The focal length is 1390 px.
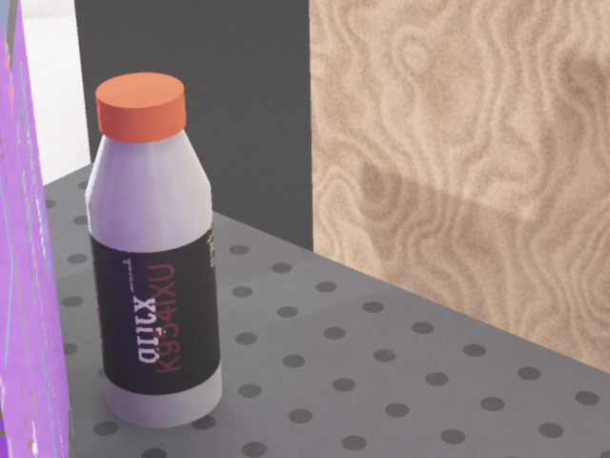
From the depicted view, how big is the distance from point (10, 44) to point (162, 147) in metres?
0.109

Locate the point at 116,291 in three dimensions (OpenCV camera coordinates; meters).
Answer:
(-0.067, 0.022, 0.495)

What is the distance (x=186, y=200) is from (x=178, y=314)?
4.4 cm

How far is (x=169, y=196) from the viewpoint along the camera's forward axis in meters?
0.479

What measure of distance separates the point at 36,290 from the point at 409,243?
19.23 inches

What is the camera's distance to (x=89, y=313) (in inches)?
23.28

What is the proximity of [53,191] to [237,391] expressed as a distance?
0.197 meters

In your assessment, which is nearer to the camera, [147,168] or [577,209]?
[147,168]

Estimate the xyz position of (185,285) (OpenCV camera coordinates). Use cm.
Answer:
(-4.3, 2.0, 49.5)

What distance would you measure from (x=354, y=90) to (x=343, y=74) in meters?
0.011

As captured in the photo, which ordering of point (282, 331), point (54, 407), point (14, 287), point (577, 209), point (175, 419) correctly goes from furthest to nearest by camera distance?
point (577, 209) → point (282, 331) → point (175, 419) → point (54, 407) → point (14, 287)

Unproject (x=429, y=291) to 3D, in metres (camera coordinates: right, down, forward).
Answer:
(0.077, 0.039, 0.861)

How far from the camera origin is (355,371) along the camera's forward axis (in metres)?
0.550

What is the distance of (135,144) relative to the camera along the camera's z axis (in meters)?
0.474

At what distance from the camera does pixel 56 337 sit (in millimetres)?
458

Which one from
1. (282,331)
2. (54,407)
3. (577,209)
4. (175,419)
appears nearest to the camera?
(54,407)

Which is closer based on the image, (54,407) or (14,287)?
(14,287)

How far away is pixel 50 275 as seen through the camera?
452mm

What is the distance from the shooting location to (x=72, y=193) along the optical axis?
688mm

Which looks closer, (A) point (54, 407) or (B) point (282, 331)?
(A) point (54, 407)

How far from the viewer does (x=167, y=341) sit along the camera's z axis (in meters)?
0.502

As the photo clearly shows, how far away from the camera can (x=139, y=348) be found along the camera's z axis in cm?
50.4

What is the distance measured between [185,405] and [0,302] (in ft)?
0.782
